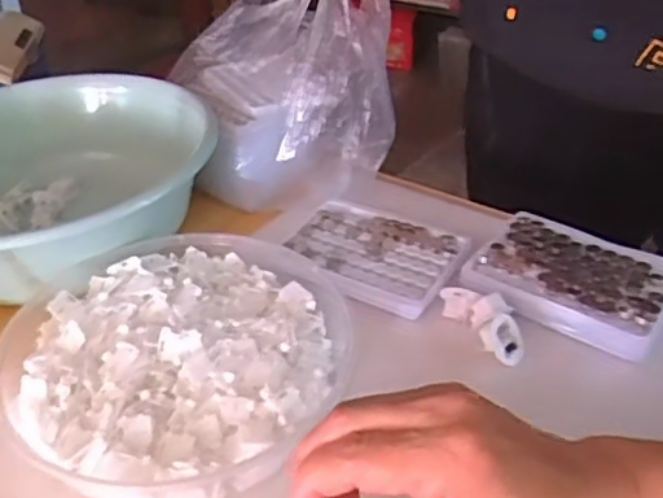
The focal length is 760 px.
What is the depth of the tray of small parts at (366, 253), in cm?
59.6
